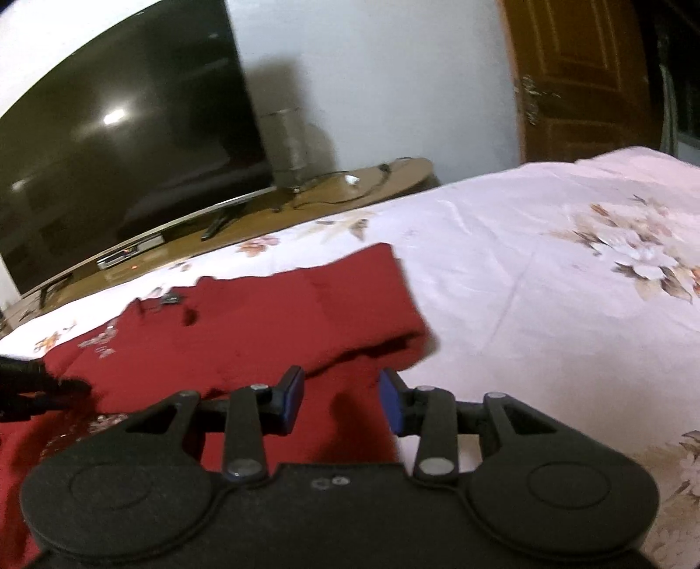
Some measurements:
The camera sees pixel column 292, row 253 at a depth of 40.0 centimetres.
The picture puts pixel column 281, row 400 at a depth of 9.9 centimetres.
In this image, pixel column 426, row 30 is behind pixel column 213, row 356 by roughly 61.5 centimetres.
